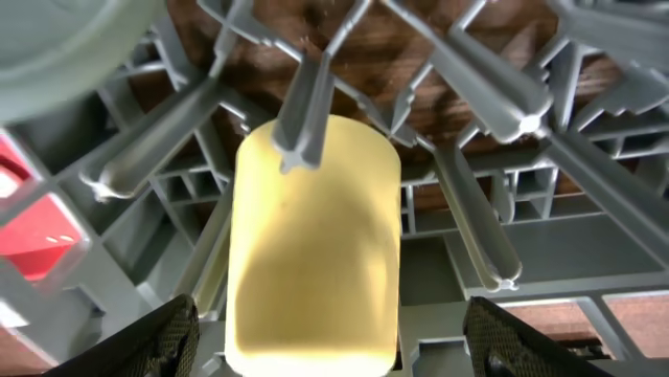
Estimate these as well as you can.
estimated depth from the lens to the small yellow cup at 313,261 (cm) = 10.7
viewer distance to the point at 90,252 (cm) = 14.1
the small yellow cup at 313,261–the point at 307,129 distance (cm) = 4.3
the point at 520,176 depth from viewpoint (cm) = 17.9
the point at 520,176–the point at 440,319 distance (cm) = 8.7
